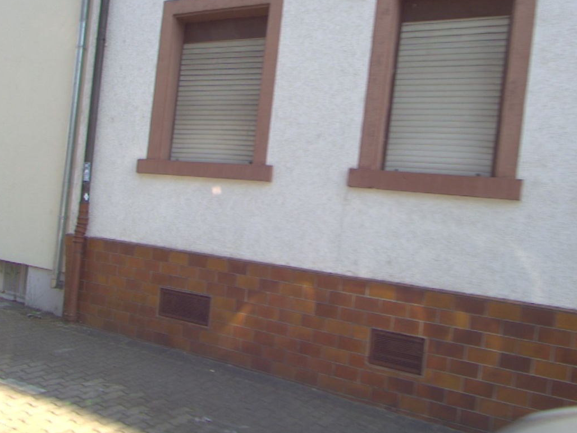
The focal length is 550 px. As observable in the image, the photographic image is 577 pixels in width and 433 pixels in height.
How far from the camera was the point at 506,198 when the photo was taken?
4310 mm

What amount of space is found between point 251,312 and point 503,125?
8.99 ft

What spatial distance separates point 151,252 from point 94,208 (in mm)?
1070

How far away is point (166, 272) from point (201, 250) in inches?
18.1

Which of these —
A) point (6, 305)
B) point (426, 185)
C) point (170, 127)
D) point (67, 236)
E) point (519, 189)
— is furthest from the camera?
point (6, 305)

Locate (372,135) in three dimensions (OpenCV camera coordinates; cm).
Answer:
(74, -68, 489)

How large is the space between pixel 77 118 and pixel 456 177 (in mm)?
4657

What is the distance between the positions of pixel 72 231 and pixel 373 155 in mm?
3834

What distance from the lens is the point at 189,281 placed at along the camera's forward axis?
5.68 metres

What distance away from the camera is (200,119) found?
19.9 ft

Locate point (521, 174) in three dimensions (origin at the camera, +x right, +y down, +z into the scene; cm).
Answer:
(182, -31, 433)

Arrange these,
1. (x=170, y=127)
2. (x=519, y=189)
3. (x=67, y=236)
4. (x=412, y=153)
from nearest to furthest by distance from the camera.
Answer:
(x=519, y=189), (x=412, y=153), (x=170, y=127), (x=67, y=236)

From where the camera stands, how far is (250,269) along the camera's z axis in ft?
17.4

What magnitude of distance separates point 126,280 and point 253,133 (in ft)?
6.90

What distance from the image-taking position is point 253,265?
17.4ft

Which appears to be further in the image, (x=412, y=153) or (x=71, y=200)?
(x=71, y=200)

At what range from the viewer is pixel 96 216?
21.2 ft

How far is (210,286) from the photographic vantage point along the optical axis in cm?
551

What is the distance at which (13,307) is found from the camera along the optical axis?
713 centimetres

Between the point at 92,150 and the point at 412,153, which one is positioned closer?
the point at 412,153

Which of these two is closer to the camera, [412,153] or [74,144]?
[412,153]

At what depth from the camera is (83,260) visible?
252 inches

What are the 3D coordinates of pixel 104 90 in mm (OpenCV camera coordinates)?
(-2141, -1398, 6520)
